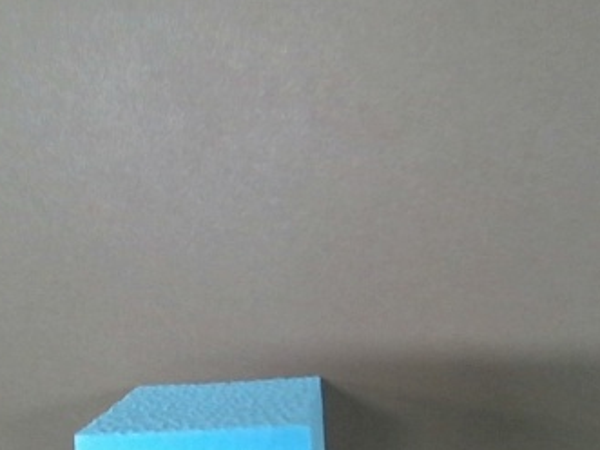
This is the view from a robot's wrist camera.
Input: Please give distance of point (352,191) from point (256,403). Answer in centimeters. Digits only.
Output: 7.4
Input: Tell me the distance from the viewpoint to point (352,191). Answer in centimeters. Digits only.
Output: 22.1
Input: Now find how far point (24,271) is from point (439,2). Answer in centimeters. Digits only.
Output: 15.8
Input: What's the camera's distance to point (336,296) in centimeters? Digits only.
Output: 22.0
